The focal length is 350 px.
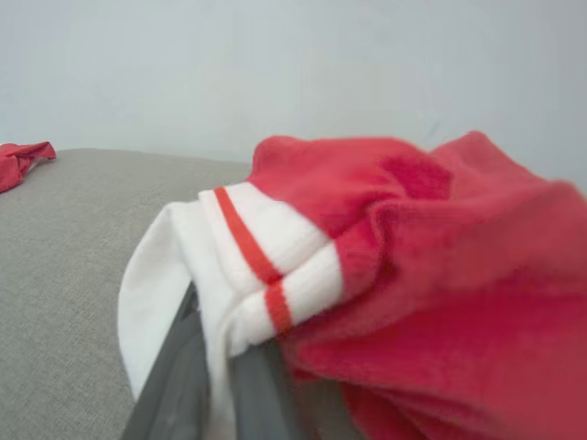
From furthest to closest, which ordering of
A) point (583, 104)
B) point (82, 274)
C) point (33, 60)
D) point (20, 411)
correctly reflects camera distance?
point (33, 60), point (583, 104), point (82, 274), point (20, 411)

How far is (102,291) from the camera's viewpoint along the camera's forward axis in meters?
0.21

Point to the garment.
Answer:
(453, 273)

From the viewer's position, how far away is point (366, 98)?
483 mm

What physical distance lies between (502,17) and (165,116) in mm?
476

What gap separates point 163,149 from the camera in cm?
64.0

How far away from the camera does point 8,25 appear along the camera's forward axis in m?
0.63

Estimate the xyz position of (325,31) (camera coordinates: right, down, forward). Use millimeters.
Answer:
(36, -229, 461)

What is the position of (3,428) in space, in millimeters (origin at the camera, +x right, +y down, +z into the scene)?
(-142, 103, 139)

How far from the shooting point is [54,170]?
408mm

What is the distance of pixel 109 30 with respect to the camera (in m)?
0.56

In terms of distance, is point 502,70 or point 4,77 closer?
point 502,70

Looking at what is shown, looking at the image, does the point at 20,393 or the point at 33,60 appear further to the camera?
the point at 33,60

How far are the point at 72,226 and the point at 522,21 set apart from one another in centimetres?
47.6

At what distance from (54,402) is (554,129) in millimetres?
525

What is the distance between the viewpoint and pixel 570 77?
406 millimetres

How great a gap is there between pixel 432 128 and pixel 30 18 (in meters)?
0.72

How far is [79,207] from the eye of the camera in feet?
1.01
